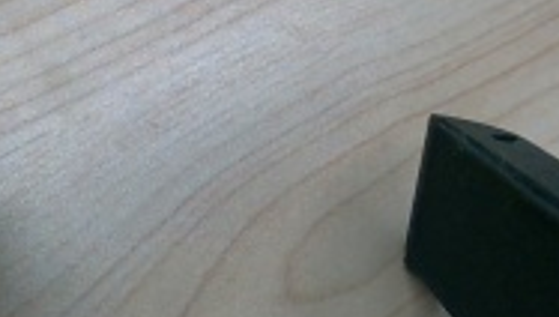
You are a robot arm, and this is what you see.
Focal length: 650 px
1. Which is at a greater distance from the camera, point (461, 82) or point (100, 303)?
point (461, 82)
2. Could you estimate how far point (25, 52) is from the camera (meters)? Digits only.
0.114
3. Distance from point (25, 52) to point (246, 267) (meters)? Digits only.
0.056
